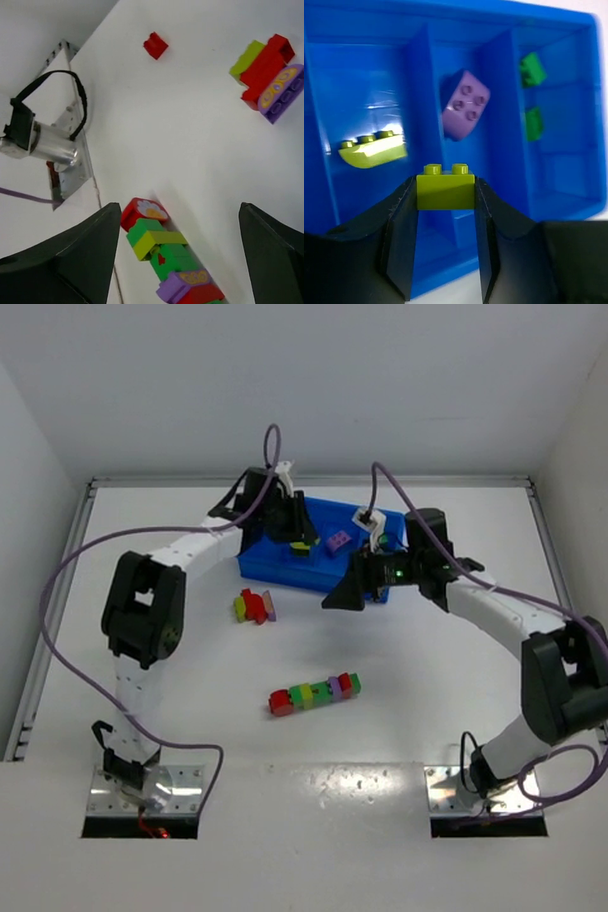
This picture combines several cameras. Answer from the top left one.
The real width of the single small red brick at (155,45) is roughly 3.2 centimetres.
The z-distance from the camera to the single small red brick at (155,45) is 44.7 centimetres.
